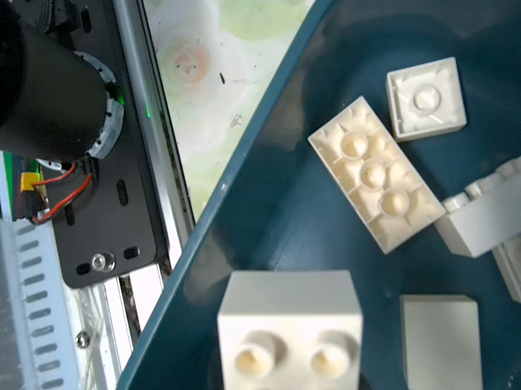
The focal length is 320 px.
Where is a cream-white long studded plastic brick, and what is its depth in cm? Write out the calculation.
Position in the image: (392, 199)
Edges: (332, 119), (415, 232)
Size in the image = sqrt((415 - 332)**2 + (232 - 119)**2) = 140 px
True size ~ 6.3 cm
Distance = focal length * true size / size in the image = 320 * 6.3 / 140 = 14.4 cm
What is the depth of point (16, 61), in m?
0.14
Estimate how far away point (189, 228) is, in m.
0.19
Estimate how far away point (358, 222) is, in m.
0.17
